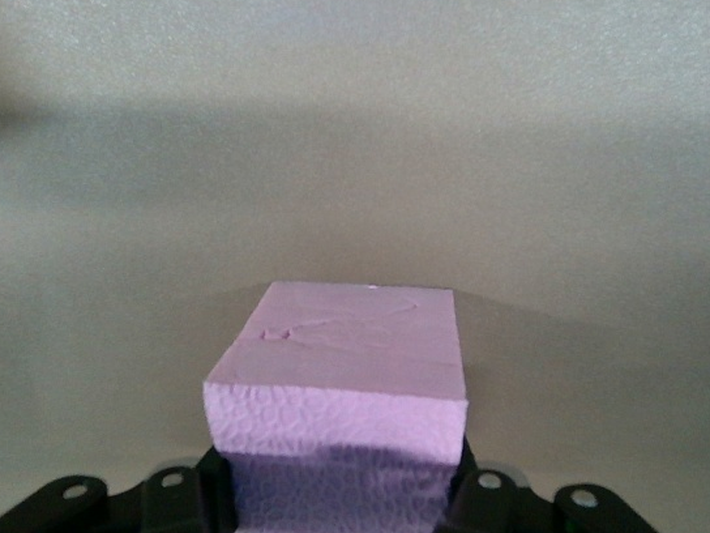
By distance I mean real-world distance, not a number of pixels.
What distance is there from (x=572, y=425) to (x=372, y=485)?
0.095m

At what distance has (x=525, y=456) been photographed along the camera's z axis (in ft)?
0.611

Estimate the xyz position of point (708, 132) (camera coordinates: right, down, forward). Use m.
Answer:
(0.104, -0.039, 0.142)

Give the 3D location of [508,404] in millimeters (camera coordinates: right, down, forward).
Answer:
(55, 49, 180)

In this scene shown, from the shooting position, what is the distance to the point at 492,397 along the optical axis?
0.180 meters

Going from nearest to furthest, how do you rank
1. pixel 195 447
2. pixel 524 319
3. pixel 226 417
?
1. pixel 226 417
2. pixel 524 319
3. pixel 195 447

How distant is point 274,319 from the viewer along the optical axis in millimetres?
145

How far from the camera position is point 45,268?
0.182m

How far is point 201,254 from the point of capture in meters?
0.174

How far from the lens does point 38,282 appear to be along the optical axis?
0.606ft

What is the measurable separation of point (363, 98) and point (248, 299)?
0.078 m

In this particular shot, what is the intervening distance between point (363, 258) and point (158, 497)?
90 millimetres

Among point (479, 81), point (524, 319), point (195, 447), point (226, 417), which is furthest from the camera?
point (195, 447)

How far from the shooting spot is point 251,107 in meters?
0.155

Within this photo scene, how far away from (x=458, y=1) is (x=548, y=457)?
0.159 meters

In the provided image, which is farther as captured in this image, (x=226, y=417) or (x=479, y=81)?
(x=479, y=81)

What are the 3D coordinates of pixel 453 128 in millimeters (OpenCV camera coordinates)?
(30, -41, 150)

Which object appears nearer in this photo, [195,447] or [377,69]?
[377,69]

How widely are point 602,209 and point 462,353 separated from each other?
66mm

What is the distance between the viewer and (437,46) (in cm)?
14.3

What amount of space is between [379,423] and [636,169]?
0.108 meters

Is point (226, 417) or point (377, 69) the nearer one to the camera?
point (226, 417)

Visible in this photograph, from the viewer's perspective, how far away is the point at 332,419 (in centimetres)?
11.6
